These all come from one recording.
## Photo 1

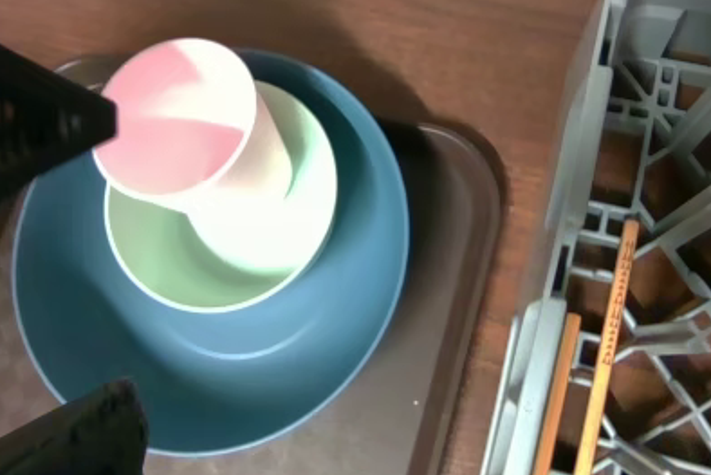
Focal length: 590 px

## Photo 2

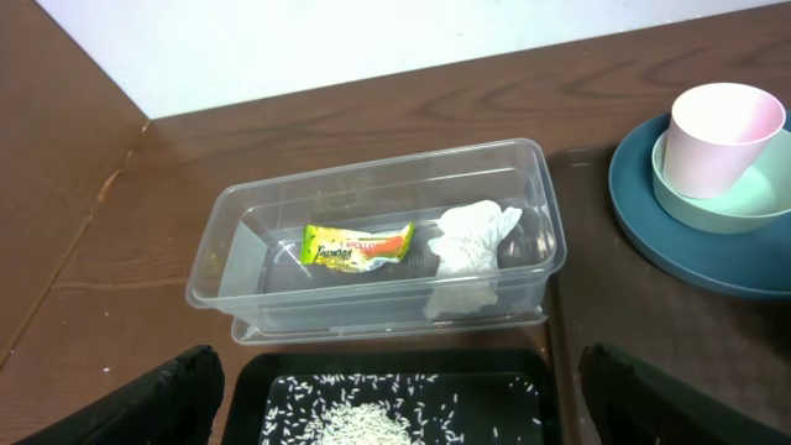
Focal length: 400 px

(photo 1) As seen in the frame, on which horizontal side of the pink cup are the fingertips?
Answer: right
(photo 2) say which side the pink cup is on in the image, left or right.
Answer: right
